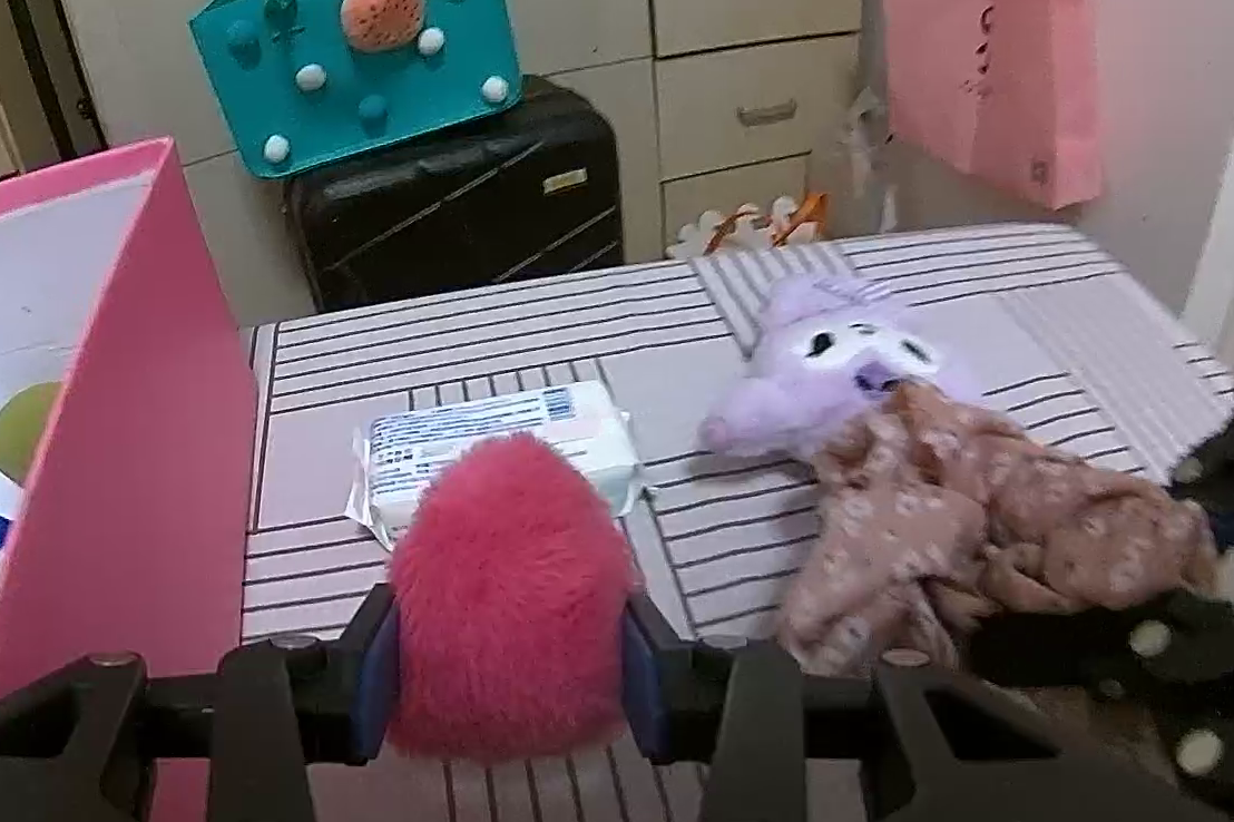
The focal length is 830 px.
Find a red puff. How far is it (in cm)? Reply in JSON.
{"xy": [512, 570], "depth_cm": 13.8}
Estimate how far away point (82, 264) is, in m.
0.26
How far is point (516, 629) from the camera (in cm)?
13.4
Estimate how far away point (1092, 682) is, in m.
0.11
